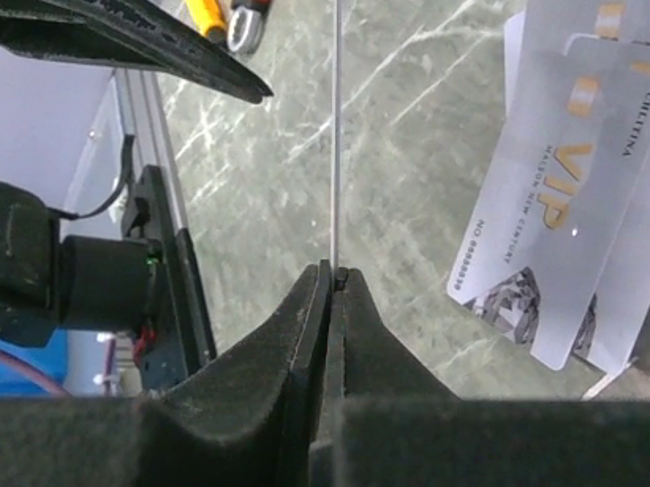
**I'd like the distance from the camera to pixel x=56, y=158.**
Depth: 74.6 centimeters.

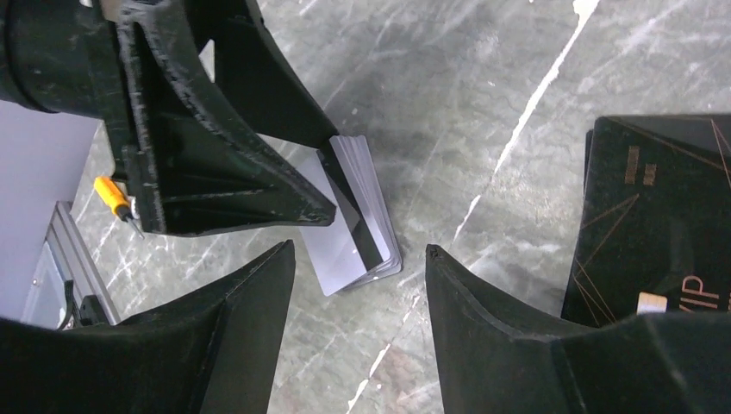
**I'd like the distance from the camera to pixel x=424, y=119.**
Depth: 21.3 centimeters.

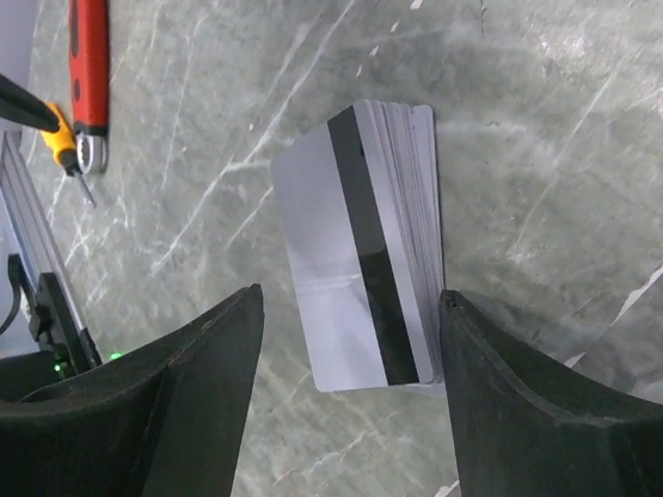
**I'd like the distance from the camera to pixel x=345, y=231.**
Depth: 16.6 centimeters.

